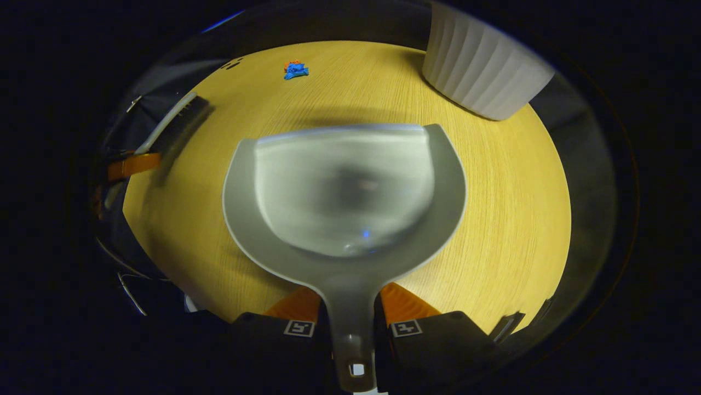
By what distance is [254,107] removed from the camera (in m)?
0.190

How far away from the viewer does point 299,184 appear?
0.162m

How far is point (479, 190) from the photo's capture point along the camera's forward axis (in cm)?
15.6

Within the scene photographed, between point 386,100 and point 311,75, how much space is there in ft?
0.445

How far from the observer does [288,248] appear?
143mm

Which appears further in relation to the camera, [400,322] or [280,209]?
[280,209]

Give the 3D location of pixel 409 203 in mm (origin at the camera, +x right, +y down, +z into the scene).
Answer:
(54, 1, 155)

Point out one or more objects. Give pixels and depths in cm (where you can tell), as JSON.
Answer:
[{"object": "broom", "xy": [172, 123]}, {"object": "trash", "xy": [296, 69]}, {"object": "grey dustpan", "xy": [342, 192], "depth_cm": 16.0}, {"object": "desktop", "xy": [509, 181]}]

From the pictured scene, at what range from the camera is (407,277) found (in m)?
0.138

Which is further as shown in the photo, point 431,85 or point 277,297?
point 431,85

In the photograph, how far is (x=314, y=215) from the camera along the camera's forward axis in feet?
0.509

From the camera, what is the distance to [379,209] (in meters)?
0.155

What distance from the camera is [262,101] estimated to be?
19.2 cm

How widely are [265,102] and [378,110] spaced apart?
0.522 ft

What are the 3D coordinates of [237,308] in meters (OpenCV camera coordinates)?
(-0.126, 0.134, 0.127)

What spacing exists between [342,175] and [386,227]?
0.222ft

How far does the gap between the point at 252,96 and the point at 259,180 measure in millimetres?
177
